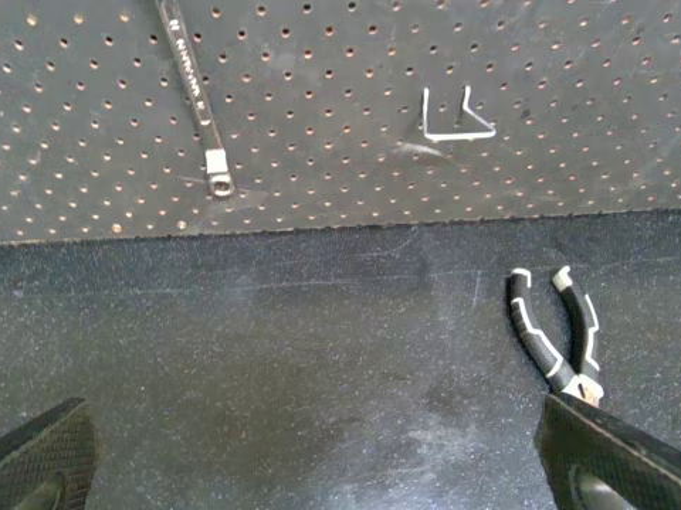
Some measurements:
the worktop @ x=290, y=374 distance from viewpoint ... 32 cm.
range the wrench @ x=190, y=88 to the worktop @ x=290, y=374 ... 20 cm.
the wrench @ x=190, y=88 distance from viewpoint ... 29 cm.
